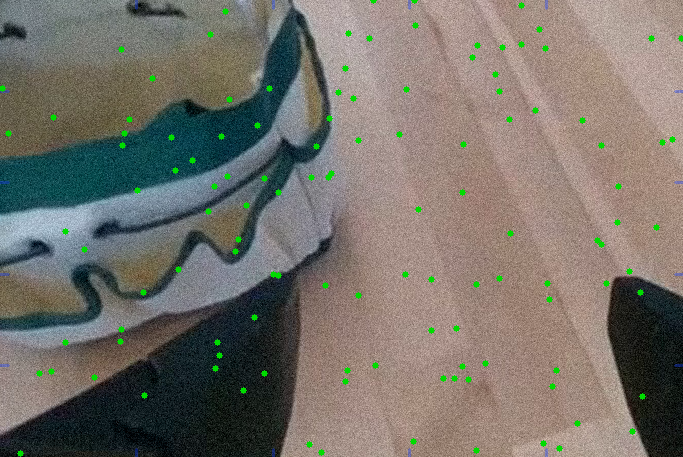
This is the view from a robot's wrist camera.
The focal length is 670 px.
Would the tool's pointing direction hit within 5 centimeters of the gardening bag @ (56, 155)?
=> no
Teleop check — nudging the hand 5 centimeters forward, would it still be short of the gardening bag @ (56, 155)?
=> yes
